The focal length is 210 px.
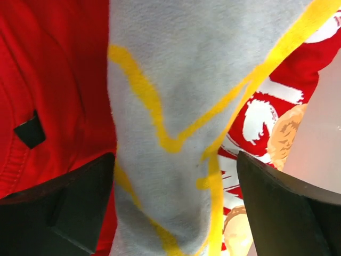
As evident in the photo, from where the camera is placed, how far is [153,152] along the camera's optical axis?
0.102 meters

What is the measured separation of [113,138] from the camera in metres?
0.143

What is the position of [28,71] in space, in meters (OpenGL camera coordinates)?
(-0.072, 0.028, -0.103)

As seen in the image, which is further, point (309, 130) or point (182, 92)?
point (309, 130)

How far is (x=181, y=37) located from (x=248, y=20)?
2.6cm

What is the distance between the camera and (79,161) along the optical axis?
0.463 ft

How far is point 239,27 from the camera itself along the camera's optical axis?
0.259ft

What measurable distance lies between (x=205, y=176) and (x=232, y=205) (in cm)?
4.9

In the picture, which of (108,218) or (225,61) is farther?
(108,218)

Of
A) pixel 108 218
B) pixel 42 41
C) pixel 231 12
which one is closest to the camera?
pixel 231 12

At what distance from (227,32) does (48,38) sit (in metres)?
0.093

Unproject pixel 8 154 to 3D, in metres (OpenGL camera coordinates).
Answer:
(-0.092, -0.015, -0.115)

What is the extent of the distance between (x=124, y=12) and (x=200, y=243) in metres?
0.125

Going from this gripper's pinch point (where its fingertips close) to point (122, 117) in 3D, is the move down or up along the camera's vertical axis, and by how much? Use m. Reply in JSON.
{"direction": "up", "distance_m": 0.024}

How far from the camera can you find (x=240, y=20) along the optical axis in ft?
0.255

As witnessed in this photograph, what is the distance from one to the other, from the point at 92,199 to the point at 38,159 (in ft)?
0.145

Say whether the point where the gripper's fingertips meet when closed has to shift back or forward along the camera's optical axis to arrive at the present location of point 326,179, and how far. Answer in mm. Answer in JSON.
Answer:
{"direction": "forward", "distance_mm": 39}

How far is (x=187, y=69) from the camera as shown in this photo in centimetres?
8.5

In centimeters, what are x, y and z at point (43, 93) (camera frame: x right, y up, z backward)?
(-7.0, 1.9, -11.0)

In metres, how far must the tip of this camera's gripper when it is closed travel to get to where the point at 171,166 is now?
0.043

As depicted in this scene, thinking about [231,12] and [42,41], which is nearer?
[231,12]

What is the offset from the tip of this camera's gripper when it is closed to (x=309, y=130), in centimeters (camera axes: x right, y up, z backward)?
(11.2, 1.7, -2.2)

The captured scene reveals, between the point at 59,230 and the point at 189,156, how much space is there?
2.59 inches

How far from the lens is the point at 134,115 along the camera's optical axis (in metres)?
0.094

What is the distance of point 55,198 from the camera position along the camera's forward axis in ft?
0.251

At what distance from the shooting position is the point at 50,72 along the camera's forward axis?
0.113 m

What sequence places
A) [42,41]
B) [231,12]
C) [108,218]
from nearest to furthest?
[231,12], [42,41], [108,218]
